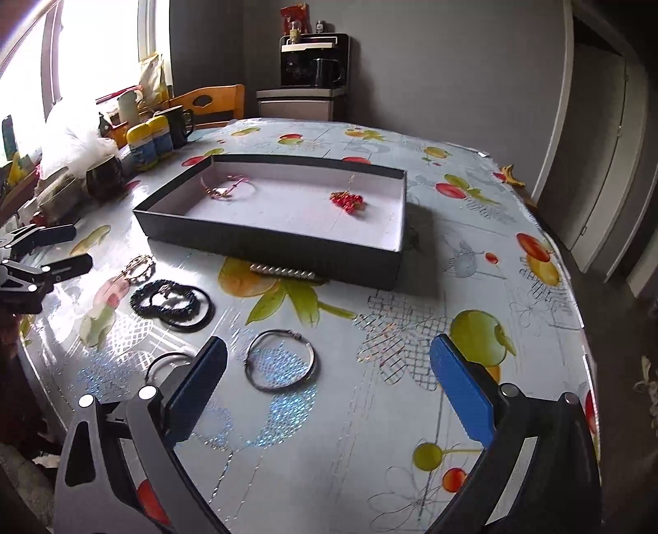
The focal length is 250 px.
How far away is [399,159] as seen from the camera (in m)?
0.428

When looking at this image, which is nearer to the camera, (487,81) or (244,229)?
(244,229)

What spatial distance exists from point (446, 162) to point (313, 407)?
1.635 feet

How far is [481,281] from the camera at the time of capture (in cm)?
21.0

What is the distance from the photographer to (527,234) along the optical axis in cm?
27.3

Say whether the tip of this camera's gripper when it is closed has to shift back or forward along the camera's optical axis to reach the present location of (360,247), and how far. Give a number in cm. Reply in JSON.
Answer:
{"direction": "forward", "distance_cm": 4.9}

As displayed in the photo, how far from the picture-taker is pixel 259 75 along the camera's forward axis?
121.6 centimetres

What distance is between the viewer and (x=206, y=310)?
185 millimetres

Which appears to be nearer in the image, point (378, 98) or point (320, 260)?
point (320, 260)

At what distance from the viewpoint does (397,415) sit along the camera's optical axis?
5.17 inches

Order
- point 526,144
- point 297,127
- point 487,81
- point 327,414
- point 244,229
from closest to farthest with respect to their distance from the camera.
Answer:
point 327,414, point 244,229, point 297,127, point 487,81, point 526,144

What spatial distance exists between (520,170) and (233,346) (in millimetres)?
1707

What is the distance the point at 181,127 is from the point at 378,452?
751 millimetres

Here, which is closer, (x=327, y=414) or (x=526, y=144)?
(x=327, y=414)

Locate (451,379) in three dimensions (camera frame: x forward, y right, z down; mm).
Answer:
(84, 50, 43)

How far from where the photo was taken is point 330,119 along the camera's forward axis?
104.8cm

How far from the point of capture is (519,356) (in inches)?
5.96

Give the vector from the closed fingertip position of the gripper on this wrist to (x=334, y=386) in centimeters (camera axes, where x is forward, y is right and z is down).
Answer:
(1.7, 0.5, 3.6)

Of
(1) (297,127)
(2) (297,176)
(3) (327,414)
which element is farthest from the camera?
(1) (297,127)

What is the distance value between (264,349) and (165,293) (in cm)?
10.4

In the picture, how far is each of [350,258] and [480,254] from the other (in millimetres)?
159

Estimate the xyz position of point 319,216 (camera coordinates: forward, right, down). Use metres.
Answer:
(0.273, -0.007, -0.058)

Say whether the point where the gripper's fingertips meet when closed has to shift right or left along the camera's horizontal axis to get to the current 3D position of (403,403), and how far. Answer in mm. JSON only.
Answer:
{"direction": "right", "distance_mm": 47}

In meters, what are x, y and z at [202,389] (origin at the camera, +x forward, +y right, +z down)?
(0.081, -0.047, 0.046)

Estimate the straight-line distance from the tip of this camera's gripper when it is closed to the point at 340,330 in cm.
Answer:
4.8

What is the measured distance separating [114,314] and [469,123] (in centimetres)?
160.7

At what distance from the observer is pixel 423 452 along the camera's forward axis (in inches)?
4.39
